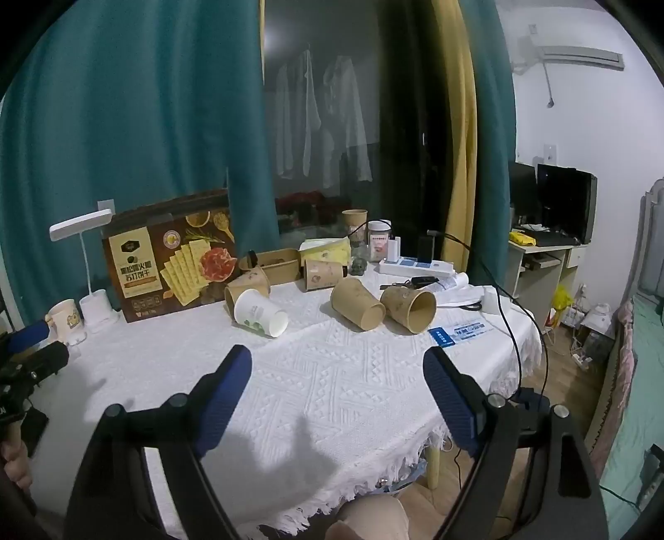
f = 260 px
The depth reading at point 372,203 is 136.2 centimetres.
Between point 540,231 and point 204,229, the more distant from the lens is point 540,231.
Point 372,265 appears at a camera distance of 71.0 centimetres.
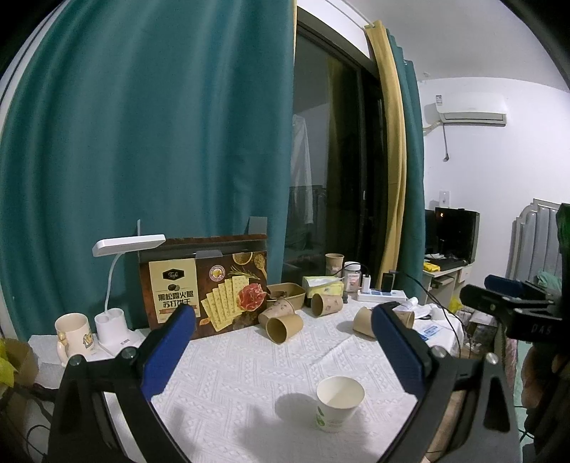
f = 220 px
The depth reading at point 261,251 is 57.6 centimetres.
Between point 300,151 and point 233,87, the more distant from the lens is point 300,151.
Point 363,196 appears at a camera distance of 126.4 centimetres.
